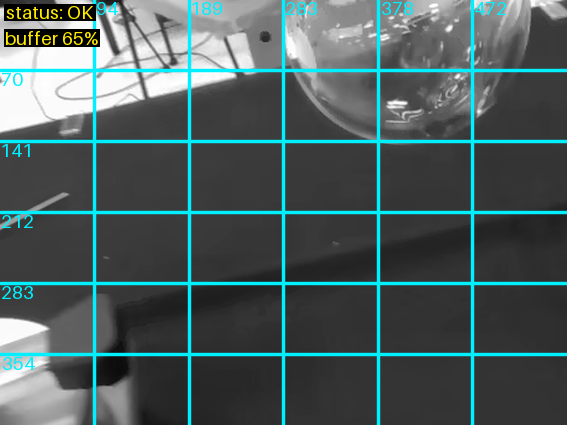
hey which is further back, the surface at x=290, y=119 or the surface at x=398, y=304 the surface at x=290, y=119
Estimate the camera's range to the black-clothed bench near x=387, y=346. 446 mm
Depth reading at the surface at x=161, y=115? 765 mm
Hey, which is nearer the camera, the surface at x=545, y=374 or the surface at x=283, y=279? the surface at x=545, y=374
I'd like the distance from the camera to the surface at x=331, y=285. 501 mm
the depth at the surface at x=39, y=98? 2767 mm
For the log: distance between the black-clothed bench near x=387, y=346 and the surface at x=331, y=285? 70 mm
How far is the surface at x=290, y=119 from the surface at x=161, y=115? 141 mm
